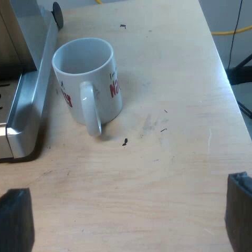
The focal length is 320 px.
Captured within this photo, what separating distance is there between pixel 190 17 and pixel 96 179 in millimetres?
400

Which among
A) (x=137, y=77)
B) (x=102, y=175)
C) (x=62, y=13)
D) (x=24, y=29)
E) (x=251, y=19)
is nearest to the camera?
(x=102, y=175)

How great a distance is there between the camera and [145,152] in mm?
423

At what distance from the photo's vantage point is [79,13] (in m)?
0.699

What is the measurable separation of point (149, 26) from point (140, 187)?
1.195 ft

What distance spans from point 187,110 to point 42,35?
26.9 centimetres

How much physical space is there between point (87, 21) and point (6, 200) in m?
0.629

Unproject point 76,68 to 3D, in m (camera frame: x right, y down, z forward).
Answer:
(-0.071, -0.084, 0.465)

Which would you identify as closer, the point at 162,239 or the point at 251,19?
the point at 162,239

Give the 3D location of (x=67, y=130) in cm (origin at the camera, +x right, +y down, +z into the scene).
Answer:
(-8.5, 0.7, 46.7)

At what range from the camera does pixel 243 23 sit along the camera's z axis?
4.436 ft

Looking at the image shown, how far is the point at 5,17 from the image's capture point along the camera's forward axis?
427mm

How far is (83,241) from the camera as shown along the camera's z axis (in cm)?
34.9

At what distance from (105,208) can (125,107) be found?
16.9 centimetres

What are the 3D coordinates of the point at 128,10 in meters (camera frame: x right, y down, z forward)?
(0.006, -0.244, 0.685)

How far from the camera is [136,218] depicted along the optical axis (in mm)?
360

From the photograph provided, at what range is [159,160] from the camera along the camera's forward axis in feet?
1.349

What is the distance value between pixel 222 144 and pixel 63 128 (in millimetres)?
225

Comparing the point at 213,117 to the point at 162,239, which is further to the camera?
the point at 213,117

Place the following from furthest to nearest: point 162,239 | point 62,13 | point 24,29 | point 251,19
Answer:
point 251,19 > point 62,13 > point 24,29 > point 162,239

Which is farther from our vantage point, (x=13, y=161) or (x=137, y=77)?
(x=137, y=77)

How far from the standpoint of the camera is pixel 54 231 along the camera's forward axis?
14.22 inches

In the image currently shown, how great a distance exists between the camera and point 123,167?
0.410m
